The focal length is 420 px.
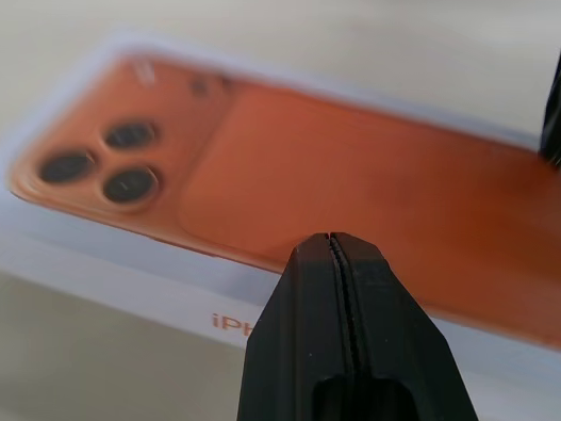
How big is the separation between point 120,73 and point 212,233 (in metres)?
0.072

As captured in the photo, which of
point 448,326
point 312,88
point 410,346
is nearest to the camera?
point 410,346

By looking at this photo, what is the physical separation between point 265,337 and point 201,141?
2.96 inches

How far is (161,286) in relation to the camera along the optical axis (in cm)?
9.9

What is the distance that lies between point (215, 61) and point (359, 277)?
0.345 ft

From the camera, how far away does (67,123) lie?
0.126m

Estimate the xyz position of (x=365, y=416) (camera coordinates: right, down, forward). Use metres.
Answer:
(0.012, 0.030, 0.060)

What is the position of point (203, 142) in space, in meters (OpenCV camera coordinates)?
(-0.023, -0.020, 0.125)

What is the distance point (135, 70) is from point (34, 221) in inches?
2.45

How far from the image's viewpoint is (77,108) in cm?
13.0

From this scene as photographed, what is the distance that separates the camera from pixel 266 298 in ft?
0.311

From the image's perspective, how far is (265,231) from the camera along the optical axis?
0.352ft

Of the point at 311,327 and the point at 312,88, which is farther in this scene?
the point at 312,88

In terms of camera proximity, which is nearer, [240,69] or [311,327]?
[311,327]

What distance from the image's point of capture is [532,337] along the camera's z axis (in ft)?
0.308

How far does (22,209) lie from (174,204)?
38 mm

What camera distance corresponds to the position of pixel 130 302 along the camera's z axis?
102 millimetres

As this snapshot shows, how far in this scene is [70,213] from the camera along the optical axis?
108 millimetres

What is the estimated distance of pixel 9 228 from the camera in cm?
10.4

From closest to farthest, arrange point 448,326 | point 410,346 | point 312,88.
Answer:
1. point 410,346
2. point 448,326
3. point 312,88

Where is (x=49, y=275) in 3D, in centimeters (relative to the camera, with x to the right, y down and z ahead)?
(-5.8, 1.6, 10.7)

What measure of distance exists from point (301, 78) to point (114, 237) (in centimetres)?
8.0
